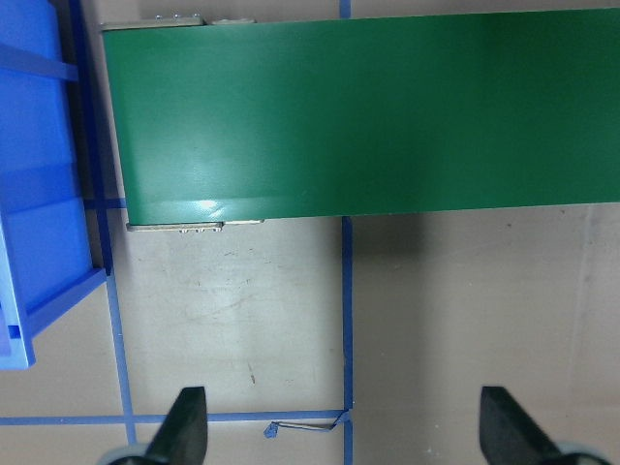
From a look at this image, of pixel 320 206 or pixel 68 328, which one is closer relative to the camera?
pixel 320 206

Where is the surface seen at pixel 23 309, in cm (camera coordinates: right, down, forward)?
(-21.1, 5.5, 32.4)

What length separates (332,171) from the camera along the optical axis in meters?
0.373

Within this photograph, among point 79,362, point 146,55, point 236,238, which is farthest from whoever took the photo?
point 79,362

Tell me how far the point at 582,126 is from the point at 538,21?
0.091 metres

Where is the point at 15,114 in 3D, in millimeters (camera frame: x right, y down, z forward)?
(-229, -89, 342)

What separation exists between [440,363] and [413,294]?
0.281 ft

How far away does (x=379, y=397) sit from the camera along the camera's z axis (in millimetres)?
495

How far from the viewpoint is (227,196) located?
37.6 cm

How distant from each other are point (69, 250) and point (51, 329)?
0.385ft

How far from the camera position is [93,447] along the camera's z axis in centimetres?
50.8

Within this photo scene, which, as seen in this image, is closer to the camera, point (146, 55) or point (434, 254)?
point (146, 55)

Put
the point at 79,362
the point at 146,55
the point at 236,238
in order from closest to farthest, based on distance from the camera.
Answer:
the point at 146,55 → the point at 236,238 → the point at 79,362

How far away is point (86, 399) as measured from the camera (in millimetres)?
494

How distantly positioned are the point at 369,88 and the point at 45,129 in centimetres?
27.3

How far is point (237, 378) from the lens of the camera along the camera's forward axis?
1.603ft

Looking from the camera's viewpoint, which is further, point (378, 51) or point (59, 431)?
point (59, 431)

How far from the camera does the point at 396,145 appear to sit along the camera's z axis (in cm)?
37.1

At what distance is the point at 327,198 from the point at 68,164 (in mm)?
244

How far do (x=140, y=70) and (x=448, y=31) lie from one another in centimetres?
24.3

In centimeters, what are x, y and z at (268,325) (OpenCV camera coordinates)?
(-5.1, 9.8, 47.5)

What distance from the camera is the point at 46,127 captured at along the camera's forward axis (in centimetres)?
38.2

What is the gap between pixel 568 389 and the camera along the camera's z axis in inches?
19.51
